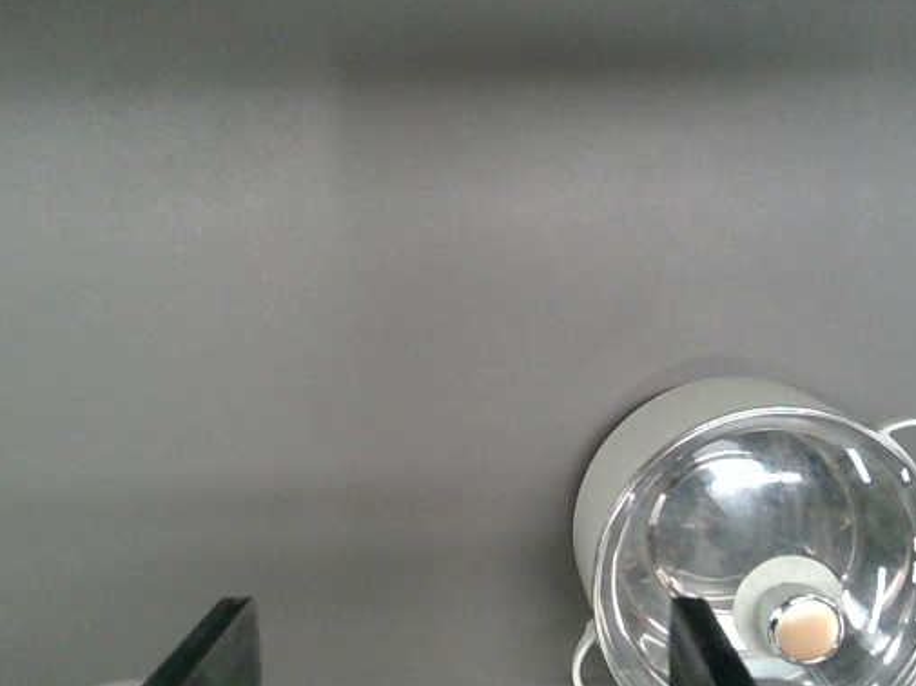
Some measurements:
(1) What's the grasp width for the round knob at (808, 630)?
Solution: About 45 millimetres.
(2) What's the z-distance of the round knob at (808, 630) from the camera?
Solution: About 406 millimetres.
